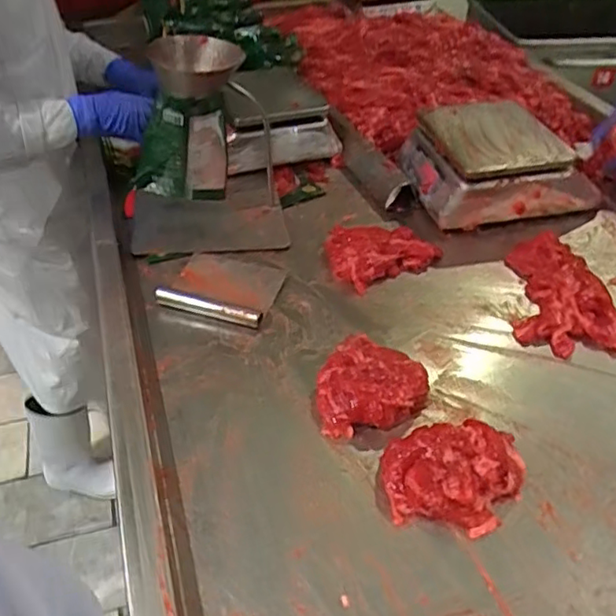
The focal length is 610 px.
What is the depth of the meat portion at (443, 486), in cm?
62.5
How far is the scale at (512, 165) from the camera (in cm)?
104.5
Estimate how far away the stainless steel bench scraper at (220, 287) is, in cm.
88.4
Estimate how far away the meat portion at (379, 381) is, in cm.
71.4
